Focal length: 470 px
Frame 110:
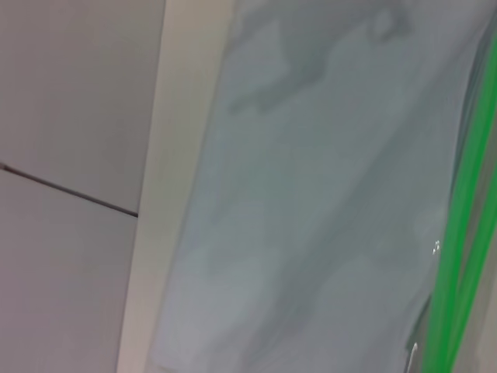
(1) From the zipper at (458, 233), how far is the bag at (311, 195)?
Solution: 95 millimeters.
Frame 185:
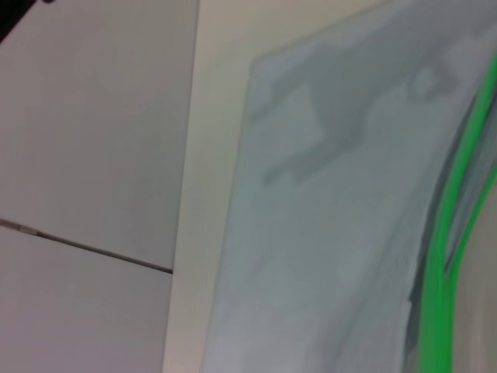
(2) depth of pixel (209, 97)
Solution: 464 millimeters.
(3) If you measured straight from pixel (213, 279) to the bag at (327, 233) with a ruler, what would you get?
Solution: 110 millimeters.
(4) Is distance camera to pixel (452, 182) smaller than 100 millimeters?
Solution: Nope.
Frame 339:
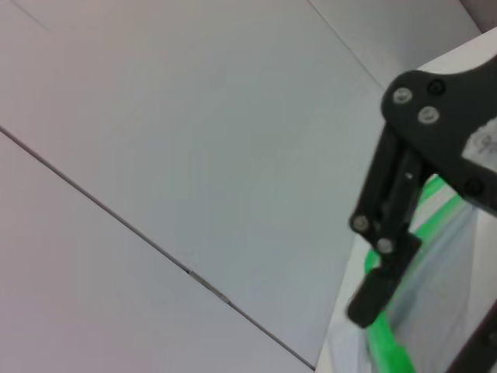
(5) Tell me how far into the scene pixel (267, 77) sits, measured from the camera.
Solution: 509 millimeters.
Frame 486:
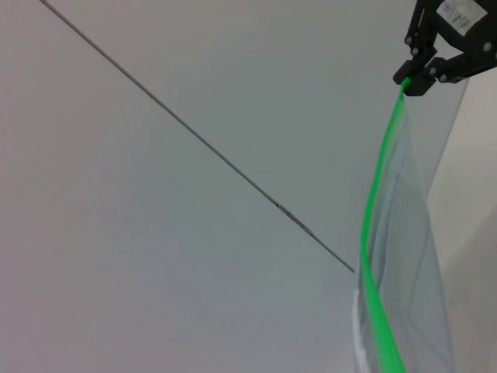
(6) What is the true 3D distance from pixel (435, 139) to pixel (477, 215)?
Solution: 143 millimeters.
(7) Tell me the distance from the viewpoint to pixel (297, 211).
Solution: 471 millimeters.
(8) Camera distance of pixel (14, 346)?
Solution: 332 millimeters.
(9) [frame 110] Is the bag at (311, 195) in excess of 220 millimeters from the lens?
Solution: Yep.
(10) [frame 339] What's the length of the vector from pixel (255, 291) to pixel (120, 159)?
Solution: 172 millimeters.
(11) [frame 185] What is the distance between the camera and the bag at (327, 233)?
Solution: 306 millimeters.
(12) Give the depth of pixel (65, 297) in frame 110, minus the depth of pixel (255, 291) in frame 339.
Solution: -85 millimeters.
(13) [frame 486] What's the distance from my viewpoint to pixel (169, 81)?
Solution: 425 millimeters.
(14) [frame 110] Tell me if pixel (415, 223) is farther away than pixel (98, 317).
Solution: Nope.
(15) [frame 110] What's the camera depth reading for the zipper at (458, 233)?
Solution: 243 millimeters.
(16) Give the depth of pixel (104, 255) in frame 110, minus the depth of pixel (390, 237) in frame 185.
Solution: 118 millimeters.
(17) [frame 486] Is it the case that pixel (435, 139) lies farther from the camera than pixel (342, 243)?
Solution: Yep.
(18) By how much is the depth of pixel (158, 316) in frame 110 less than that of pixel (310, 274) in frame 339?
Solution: 119 millimeters.
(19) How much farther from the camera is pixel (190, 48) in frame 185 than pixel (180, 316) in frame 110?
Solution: 146 millimeters.
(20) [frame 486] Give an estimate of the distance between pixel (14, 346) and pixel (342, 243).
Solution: 312 millimeters.
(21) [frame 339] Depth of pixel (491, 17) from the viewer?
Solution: 760 millimeters.
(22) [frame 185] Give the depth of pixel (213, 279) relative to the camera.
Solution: 372 millimeters.
